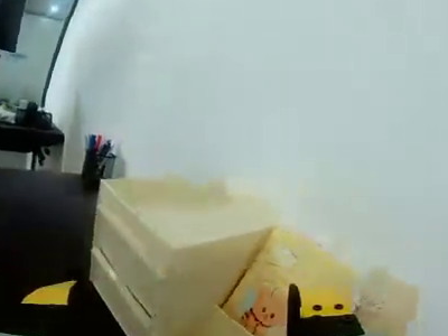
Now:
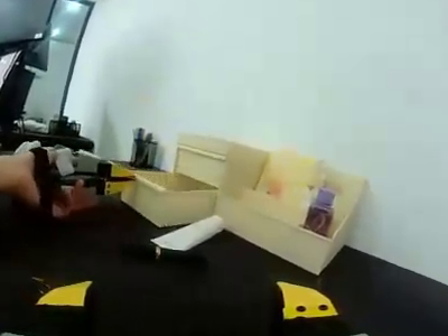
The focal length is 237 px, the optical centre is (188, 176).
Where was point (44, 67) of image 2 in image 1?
[10, 48]
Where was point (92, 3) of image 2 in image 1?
out of view
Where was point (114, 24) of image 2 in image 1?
[101, 0]
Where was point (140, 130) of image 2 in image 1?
[95, 138]
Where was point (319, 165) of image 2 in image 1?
[356, 279]
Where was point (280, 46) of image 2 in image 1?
[307, 28]
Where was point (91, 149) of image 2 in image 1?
[60, 142]
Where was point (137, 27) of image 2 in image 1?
[119, 3]
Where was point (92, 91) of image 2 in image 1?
[69, 76]
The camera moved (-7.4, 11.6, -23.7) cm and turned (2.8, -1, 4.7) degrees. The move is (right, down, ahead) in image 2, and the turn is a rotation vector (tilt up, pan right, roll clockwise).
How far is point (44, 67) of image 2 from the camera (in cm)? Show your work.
In image 1: (10, 48)
Lens distortion: too large to triangulate
Depth by eye ~ 113.4 cm
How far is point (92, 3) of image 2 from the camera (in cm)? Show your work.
In image 1: out of view, so can't triangulate
Depth by eye ~ 198.3 cm
